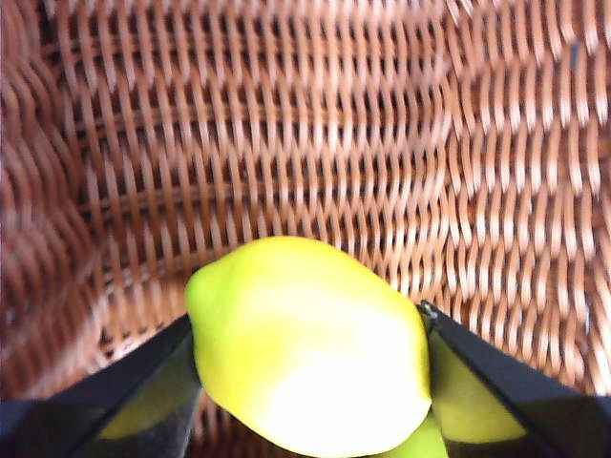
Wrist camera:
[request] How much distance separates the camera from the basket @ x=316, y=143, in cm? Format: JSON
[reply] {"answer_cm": 15.2}
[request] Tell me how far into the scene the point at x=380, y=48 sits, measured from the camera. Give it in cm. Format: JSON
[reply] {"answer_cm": 15.5}
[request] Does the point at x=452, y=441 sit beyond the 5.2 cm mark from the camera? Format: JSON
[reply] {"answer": true}
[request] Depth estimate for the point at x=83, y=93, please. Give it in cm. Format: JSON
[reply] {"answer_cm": 12.6}
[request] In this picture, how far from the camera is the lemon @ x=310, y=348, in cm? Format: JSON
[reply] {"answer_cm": 10.3}
